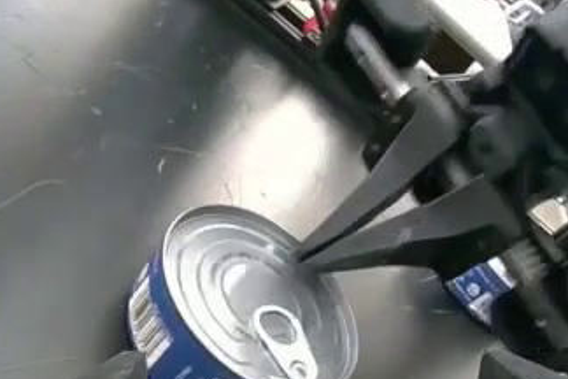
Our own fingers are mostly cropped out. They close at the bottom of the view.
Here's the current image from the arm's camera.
the blue tin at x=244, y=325 left or right of hand ... left
